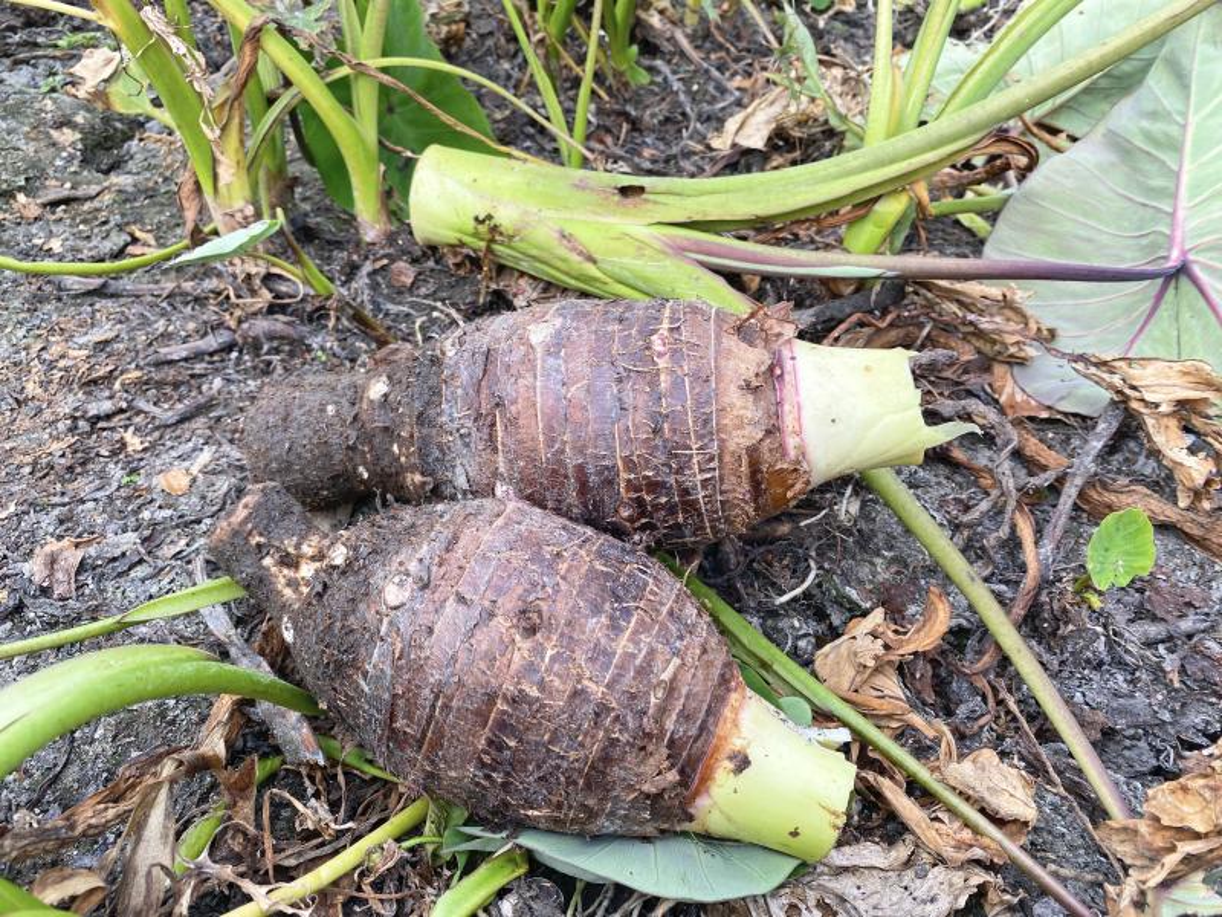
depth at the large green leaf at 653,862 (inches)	17.1
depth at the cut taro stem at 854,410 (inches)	18.9
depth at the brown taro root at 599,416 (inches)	18.9
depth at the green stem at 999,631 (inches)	19.1
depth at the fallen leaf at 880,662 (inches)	19.5
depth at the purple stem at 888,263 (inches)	20.9
